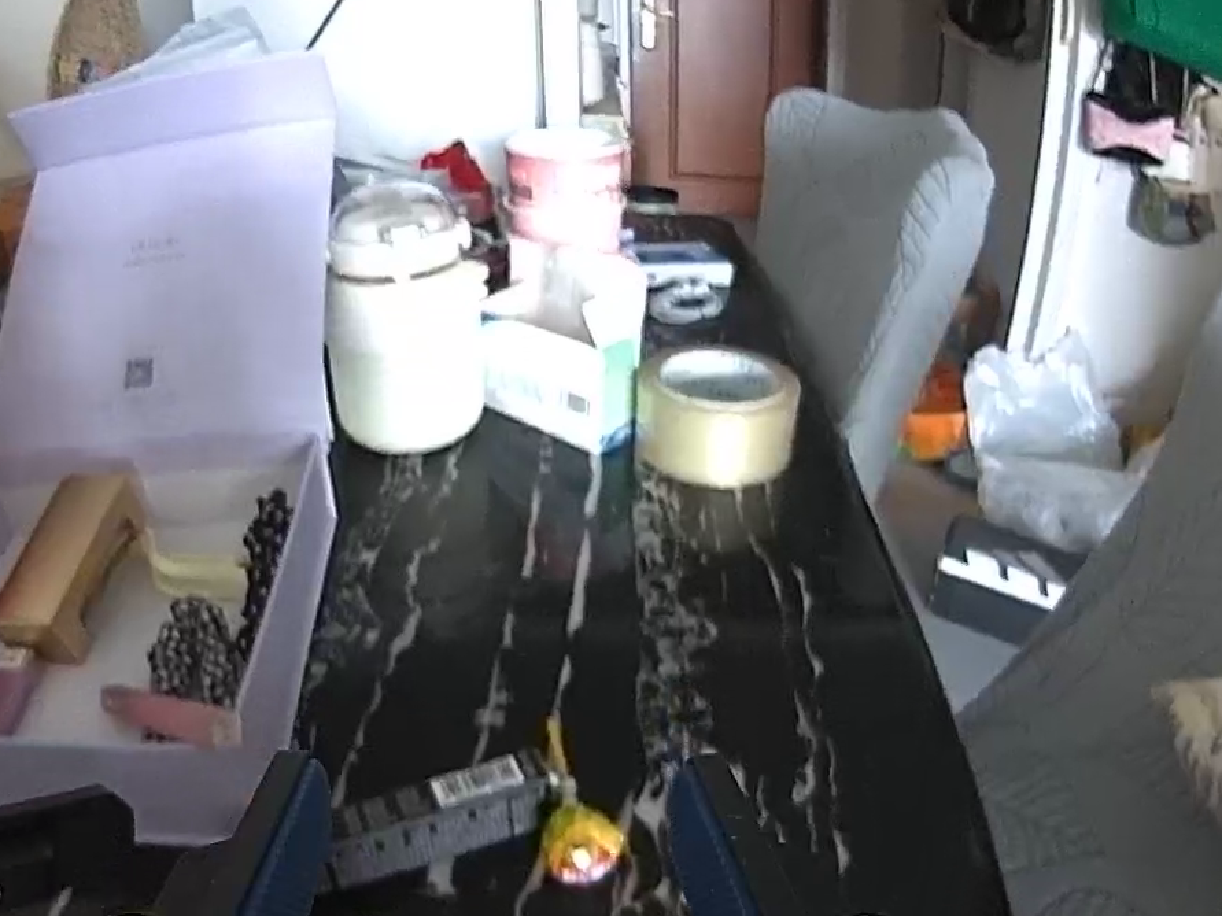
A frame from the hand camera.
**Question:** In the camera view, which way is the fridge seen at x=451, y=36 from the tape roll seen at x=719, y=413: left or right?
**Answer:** left

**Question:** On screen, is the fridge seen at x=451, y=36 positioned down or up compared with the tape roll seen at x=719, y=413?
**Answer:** up

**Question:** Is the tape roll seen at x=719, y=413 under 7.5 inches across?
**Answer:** Yes.

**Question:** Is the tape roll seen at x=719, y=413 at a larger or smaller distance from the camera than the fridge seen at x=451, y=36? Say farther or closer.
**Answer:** closer

